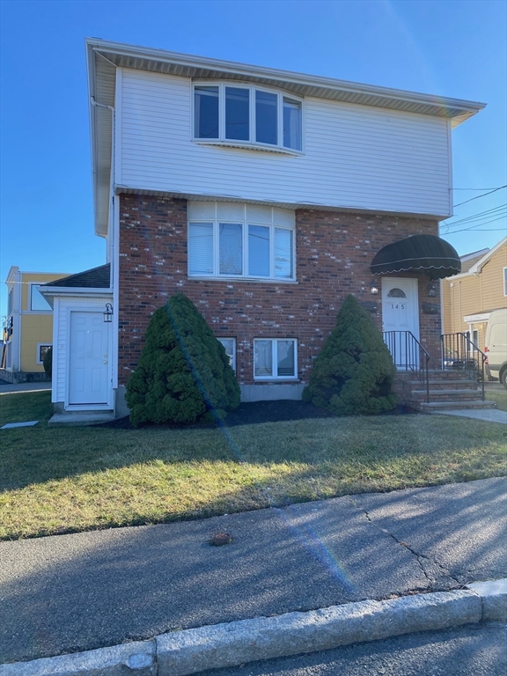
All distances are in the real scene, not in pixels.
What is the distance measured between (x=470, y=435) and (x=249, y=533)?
474cm

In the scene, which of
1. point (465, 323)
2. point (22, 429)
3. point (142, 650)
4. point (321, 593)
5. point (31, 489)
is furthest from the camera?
point (465, 323)

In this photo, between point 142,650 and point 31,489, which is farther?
point 31,489

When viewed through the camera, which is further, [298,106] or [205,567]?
[298,106]

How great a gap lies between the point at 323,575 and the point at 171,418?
557cm

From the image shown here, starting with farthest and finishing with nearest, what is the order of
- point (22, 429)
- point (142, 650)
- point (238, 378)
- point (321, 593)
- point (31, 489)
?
point (238, 378) → point (22, 429) → point (31, 489) → point (321, 593) → point (142, 650)

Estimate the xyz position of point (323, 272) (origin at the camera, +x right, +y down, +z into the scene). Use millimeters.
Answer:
(1648, -1545, 11477)

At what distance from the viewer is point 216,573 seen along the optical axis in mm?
3363

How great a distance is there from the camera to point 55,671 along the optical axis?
2.45 m

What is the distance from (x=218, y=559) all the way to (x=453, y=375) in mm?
8851

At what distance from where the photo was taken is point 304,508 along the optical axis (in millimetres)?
4512

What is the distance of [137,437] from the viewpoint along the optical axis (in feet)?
25.2

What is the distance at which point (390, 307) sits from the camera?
12055 mm

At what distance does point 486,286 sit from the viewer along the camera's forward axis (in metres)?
24.2

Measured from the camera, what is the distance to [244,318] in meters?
10.9

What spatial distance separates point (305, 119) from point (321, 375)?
5889 millimetres

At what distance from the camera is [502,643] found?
9.21 feet

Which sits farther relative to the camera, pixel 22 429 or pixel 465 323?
pixel 465 323

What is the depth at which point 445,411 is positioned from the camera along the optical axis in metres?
9.87

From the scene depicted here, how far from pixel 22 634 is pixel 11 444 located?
205 inches

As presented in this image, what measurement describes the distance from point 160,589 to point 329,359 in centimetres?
760

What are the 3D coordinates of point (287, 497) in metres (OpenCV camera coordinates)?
(0.33, 1.54, 4.71)

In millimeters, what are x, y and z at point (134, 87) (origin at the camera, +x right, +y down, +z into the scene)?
(-2465, -5176, 10070)
